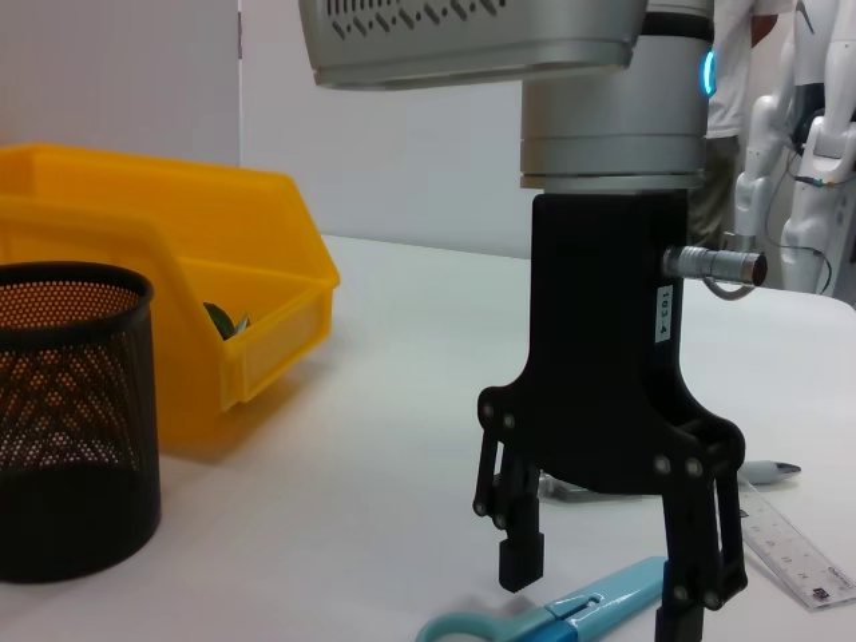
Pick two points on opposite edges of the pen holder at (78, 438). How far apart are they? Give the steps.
Physical size ≈ 12.6 cm
Edge pixels: (80, 264), (80, 575)
Size in pixels = 575 − 264 = 311 px
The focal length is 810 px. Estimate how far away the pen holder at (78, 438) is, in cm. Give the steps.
Distance from the camera = focal length × physical size ÷ size in pixels = 810 × 12.6 ÷ 311 = 32.8 cm
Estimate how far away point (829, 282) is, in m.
1.758
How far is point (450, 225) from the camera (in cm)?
82.2
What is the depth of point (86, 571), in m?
0.315
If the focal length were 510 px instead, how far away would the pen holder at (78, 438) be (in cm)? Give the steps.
Distance from the camera = focal length × physical size ÷ size in pixels = 510 × 12.6 ÷ 311 = 20.7 cm
